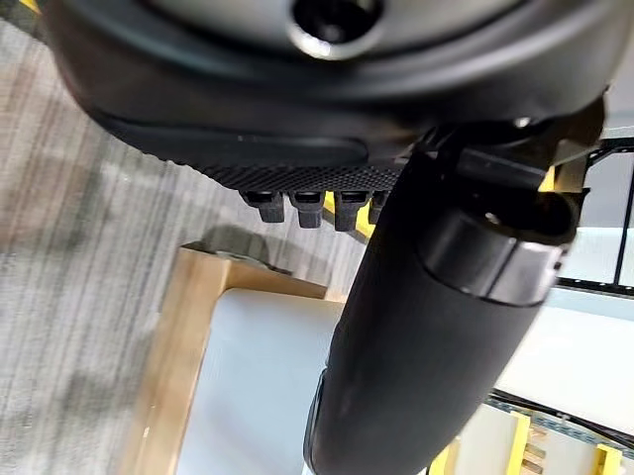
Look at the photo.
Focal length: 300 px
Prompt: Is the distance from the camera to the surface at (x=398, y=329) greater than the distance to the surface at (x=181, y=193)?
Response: nope

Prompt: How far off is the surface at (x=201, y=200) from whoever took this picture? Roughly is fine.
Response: ~26 inches

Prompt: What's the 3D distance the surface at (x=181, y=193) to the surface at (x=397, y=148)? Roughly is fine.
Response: ~26 inches

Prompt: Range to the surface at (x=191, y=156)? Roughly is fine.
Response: ~3 inches

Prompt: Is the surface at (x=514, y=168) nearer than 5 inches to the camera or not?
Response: yep

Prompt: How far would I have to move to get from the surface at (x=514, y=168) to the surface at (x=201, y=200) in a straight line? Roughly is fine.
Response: ~27 inches

